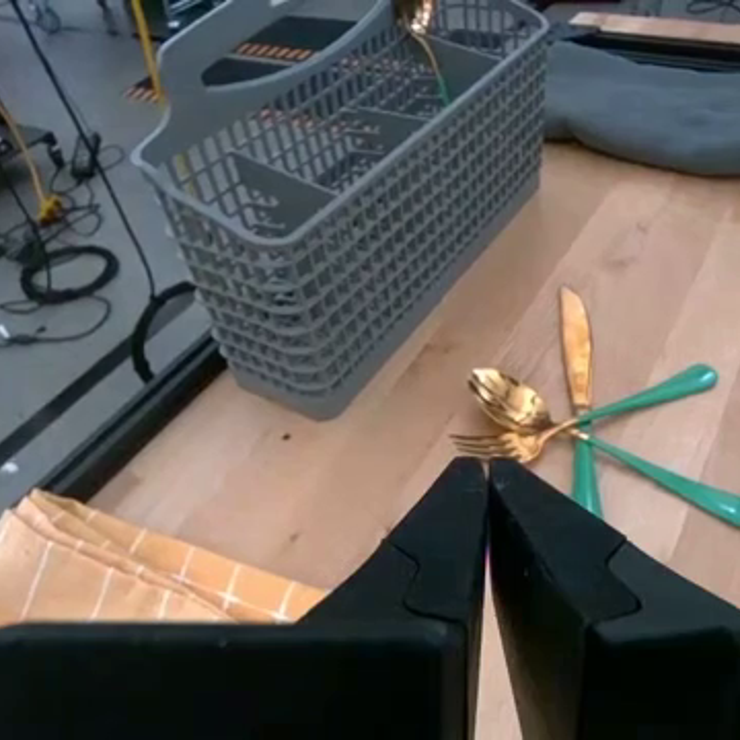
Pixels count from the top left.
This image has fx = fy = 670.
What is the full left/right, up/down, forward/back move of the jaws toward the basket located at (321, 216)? left: 0.066 m / up: 0.016 m / forward: 0.249 m
